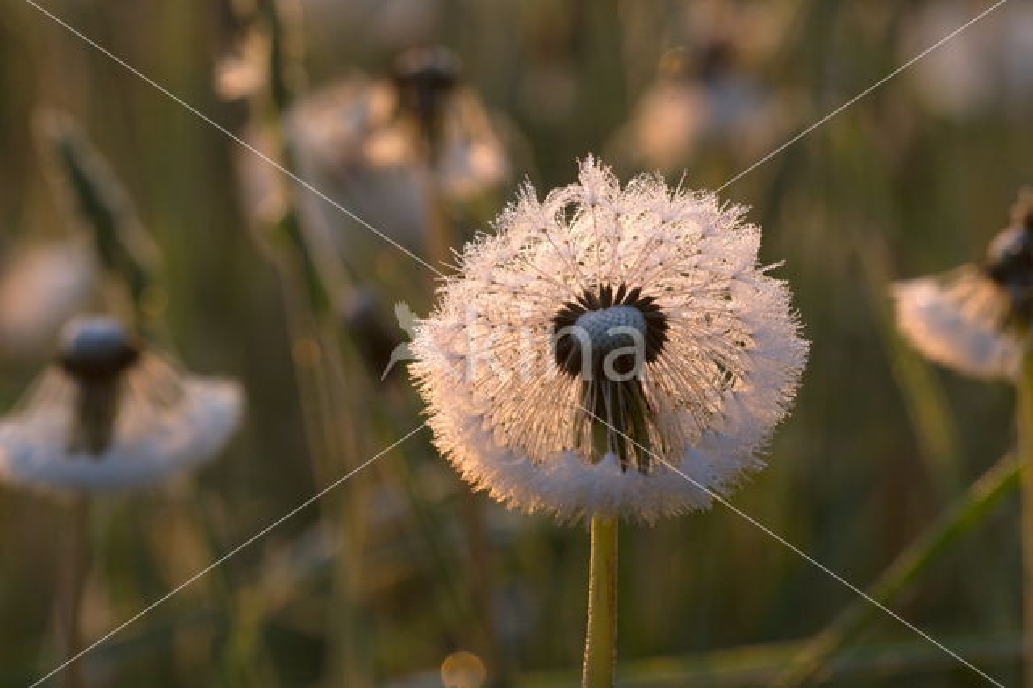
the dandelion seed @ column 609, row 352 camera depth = 24 cm
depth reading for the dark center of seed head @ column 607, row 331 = 24 cm
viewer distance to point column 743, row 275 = 25 cm
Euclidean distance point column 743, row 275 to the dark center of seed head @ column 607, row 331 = 2 cm
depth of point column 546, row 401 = 25 cm
